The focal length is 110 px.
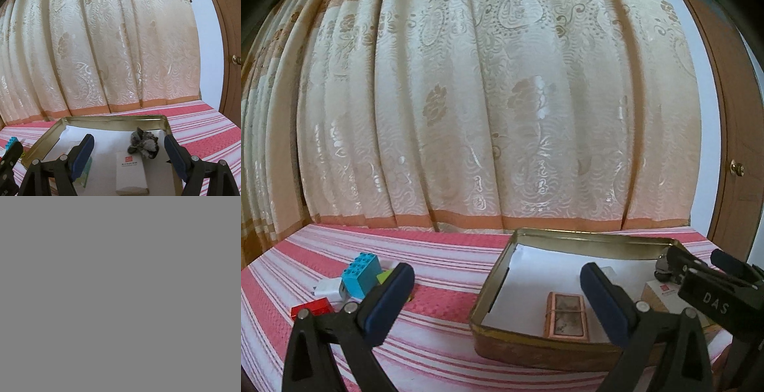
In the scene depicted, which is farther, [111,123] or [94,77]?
[94,77]

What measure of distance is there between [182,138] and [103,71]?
0.991ft

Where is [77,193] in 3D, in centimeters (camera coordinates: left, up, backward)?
(7.5, -15.3, -11.5)

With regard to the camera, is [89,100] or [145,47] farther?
[89,100]

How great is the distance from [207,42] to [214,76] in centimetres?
17.8

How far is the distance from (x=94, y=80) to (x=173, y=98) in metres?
0.291

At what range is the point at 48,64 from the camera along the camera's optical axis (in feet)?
1.016

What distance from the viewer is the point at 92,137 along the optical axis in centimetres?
10.5

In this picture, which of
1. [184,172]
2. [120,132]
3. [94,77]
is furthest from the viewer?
[94,77]

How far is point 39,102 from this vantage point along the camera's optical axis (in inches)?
15.40

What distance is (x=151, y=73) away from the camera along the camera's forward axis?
1.056ft

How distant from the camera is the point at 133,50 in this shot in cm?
30.8

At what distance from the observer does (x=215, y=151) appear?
0.139 m

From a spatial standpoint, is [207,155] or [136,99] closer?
[207,155]

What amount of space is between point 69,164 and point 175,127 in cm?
26.6

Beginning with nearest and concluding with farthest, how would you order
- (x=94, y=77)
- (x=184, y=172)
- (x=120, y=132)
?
(x=184, y=172), (x=120, y=132), (x=94, y=77)

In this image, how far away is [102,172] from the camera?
0.158m

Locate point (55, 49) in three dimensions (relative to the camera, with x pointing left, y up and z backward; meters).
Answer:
(0.233, 0.174, -0.306)

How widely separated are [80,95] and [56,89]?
0.097 meters

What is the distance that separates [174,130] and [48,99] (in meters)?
0.445

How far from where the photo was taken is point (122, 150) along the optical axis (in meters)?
0.205

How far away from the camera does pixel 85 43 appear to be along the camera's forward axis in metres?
0.292

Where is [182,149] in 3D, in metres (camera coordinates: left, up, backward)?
(-0.053, -0.043, -0.073)
